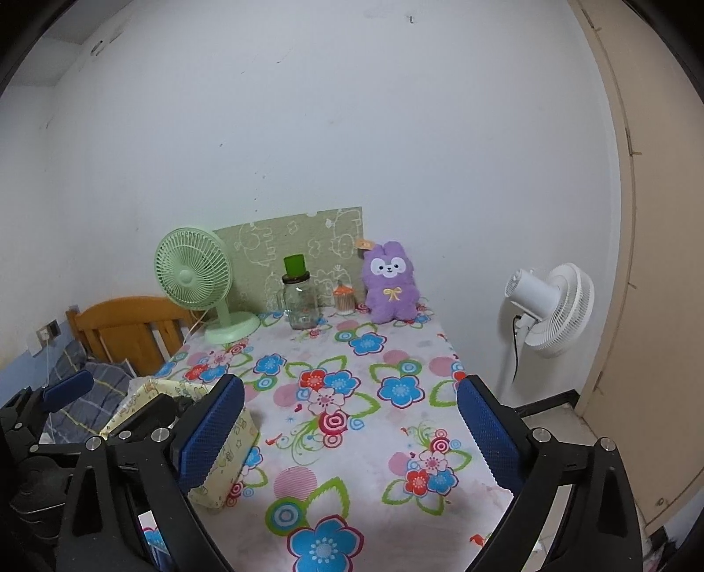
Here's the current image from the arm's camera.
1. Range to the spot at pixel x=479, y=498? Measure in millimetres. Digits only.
231
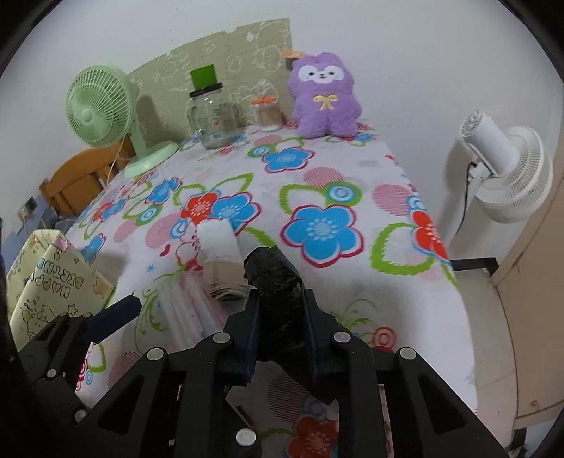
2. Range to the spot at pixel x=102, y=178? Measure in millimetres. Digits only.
637
